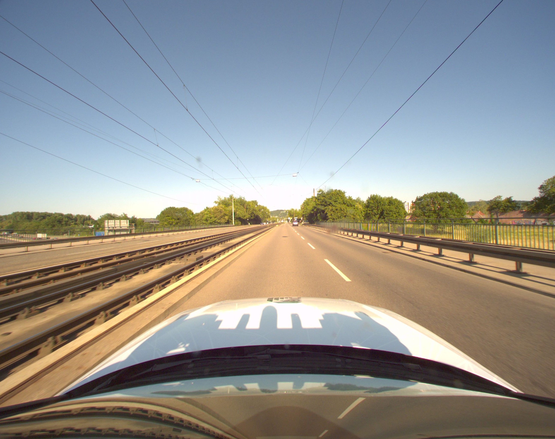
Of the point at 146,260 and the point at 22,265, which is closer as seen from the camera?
the point at 146,260

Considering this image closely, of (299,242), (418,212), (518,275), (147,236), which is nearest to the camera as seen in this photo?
(518,275)

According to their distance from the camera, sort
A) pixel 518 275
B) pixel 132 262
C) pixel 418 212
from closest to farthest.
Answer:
pixel 518 275 → pixel 132 262 → pixel 418 212

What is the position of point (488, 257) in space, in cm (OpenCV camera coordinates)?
(578, 107, 579)

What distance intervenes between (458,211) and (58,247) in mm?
96332

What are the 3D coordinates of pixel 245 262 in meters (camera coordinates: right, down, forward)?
(-1.36, 1.64, 7.78)

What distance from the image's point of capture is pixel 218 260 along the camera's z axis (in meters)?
7.60

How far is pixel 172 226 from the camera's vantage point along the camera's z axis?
121ft

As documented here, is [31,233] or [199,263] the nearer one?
[199,263]

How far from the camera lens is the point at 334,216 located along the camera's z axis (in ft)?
174

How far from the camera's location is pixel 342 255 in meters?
8.91

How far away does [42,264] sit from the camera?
846 cm

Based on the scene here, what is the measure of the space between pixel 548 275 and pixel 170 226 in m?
40.5

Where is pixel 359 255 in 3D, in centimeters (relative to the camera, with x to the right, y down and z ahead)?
(343, 160, 910)

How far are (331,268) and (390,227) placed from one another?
14.4 m

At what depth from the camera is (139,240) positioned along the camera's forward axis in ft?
68.4

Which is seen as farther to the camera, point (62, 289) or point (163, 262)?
point (163, 262)

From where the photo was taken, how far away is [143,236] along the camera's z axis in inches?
971

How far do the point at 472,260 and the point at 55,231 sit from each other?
28221 mm

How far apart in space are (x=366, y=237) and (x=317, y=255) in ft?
30.3

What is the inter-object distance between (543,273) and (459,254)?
290 centimetres

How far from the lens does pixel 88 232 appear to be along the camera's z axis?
69.1 ft

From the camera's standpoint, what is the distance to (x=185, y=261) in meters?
7.86
